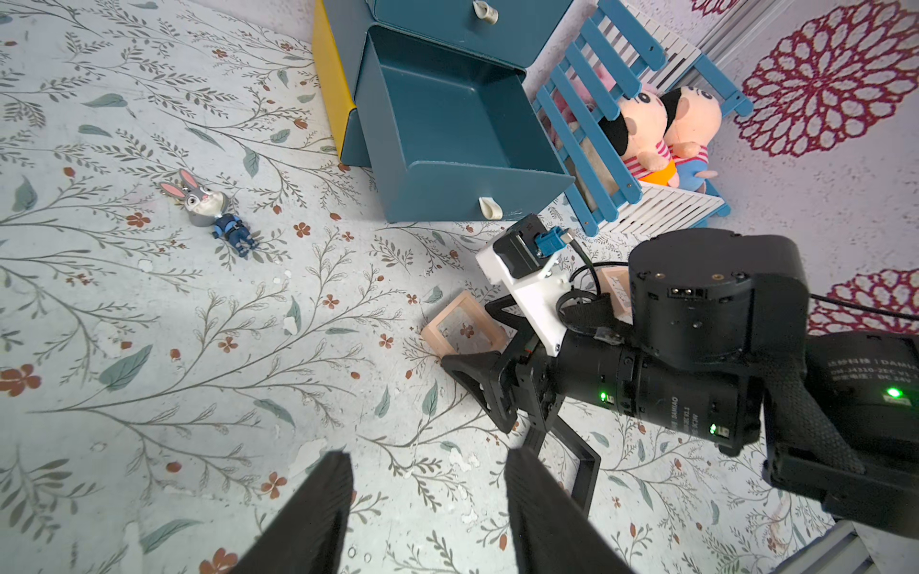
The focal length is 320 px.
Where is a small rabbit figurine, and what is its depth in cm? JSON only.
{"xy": [206, 202], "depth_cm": 26.3}
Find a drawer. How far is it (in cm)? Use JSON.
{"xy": [454, 136], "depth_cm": 36.7}
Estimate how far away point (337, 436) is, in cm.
24.9
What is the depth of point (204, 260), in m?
0.269
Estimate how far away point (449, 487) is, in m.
0.267
